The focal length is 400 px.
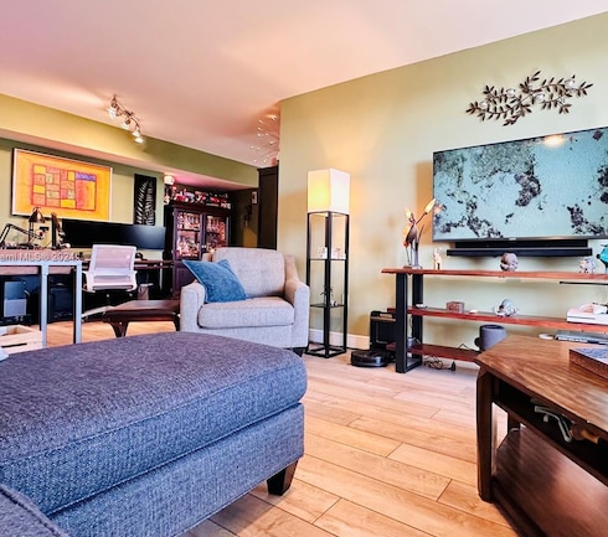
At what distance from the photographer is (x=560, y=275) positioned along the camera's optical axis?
2.19 meters

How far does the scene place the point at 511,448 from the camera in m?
1.46

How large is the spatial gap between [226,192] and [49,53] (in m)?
4.93

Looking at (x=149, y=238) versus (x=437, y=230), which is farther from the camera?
(x=149, y=238)

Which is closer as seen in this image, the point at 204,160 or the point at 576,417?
the point at 576,417

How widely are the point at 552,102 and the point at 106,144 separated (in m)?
4.74

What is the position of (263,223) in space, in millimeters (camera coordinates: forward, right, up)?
(4476, -450, 512)

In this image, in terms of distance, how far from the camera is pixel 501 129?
2.76 meters

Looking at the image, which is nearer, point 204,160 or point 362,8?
point 362,8

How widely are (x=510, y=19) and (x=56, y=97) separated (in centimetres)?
420

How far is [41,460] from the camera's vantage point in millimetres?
692

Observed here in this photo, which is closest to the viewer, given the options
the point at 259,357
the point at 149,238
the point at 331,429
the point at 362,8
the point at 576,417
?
the point at 576,417

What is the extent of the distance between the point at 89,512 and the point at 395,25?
9.85 ft

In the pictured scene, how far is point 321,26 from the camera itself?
2.68 metres

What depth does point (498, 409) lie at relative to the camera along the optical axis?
1.97 m

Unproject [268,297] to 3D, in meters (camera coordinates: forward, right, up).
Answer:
(3.41, -0.30, -0.24)

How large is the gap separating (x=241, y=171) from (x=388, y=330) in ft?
16.2

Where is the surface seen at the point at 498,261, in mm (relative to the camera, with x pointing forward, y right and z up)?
(2793, 1396, 57)

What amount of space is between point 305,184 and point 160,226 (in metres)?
3.23

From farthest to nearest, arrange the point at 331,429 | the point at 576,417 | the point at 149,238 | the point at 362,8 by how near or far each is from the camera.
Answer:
the point at 149,238
the point at 362,8
the point at 331,429
the point at 576,417

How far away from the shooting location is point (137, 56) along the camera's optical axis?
3197 mm

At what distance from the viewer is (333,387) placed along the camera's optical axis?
94.5 inches

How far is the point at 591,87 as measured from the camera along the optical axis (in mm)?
2456
